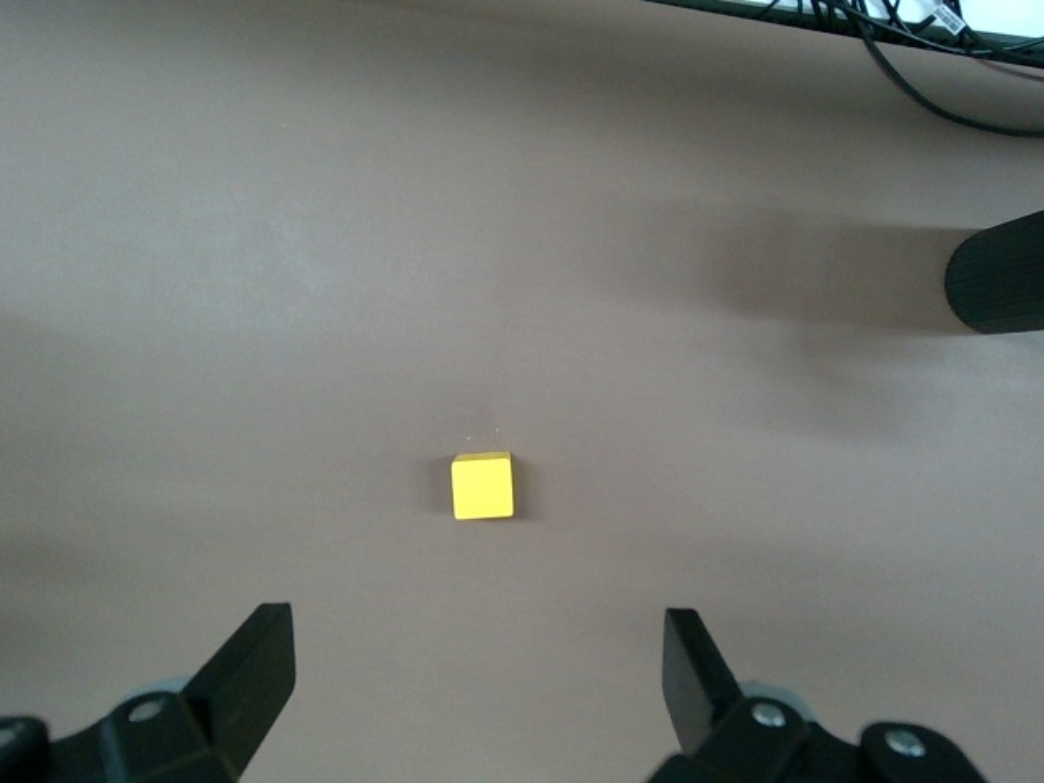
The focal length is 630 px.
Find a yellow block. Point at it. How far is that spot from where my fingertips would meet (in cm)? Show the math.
Where the fingertips would meet: pixel (484, 623), depth ≈ 16.4 cm
Yellow block: pixel (483, 496), depth ≈ 52.6 cm
Forward = object depth - fingertip depth = 52.6 - 16.4 = 36.2 cm
Right of the fingertips ≈ -2.4 cm
Down from the fingertips ≈ 2.6 cm
Total distance = √(forward² + right² + down²) = √(36.2² + (-2.4)² + 2.6²) = 36.4 cm
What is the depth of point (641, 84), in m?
0.57
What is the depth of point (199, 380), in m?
0.58
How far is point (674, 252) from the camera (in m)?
0.57
